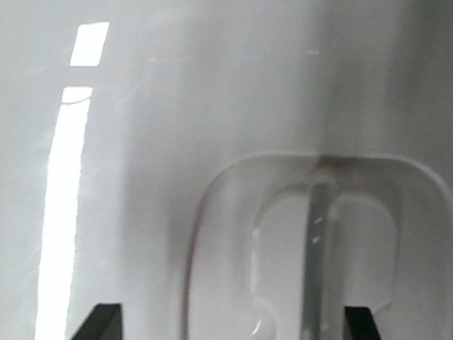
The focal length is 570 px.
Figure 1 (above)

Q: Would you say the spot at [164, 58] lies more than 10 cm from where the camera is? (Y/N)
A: Y
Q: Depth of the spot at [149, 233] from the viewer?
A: 21.0 cm
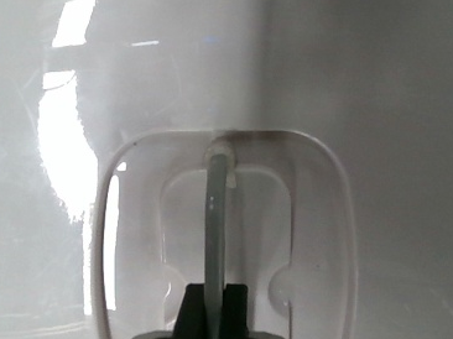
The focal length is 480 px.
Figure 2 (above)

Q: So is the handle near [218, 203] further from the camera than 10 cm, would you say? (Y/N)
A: Y
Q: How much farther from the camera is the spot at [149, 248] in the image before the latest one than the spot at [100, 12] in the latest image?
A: 2.8 cm
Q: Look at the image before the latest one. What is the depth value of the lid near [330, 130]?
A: 19.9 cm
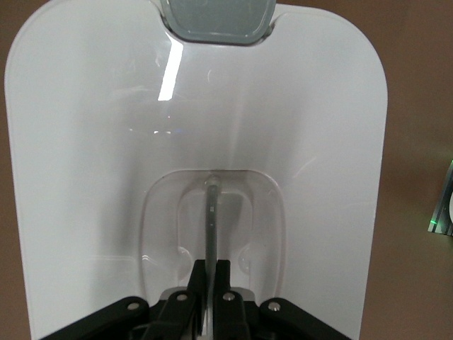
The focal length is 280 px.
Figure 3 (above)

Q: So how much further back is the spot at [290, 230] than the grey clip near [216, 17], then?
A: 4.3 cm
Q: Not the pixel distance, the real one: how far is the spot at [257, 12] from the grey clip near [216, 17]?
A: 2.7 cm
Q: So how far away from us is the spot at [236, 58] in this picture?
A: 18.5 cm
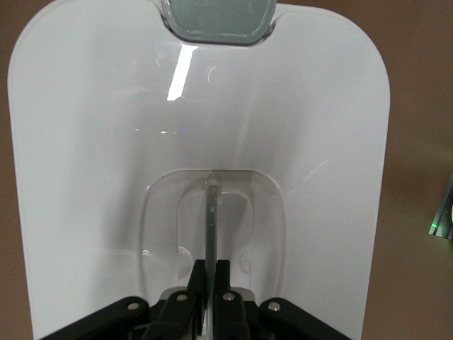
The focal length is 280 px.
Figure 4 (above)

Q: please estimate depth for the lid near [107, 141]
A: 18.9 cm
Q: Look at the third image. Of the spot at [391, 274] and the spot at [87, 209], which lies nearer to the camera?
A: the spot at [87, 209]
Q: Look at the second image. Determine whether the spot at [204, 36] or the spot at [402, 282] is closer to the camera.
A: the spot at [204, 36]
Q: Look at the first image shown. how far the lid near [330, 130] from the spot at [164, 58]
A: 6.3 cm
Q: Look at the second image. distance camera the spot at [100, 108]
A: 19.4 cm
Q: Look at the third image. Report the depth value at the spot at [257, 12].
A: 17.7 cm
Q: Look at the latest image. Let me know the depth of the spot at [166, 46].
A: 18.0 cm
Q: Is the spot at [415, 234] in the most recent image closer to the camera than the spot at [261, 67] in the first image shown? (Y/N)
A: N
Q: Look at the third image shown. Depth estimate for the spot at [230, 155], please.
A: 20.3 cm
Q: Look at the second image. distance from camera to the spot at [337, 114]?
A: 19.5 cm
